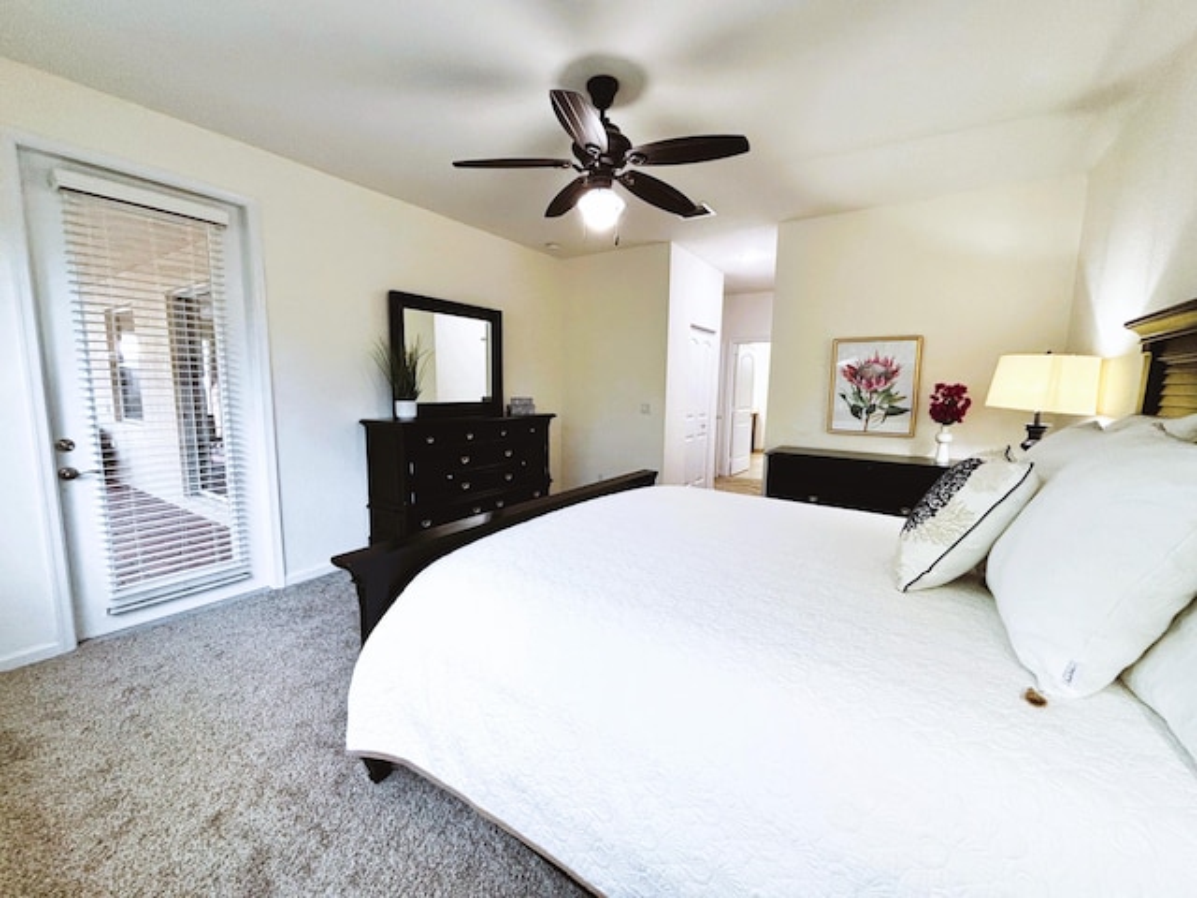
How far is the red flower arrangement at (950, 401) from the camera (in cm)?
305.1
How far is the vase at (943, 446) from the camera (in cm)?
311.7
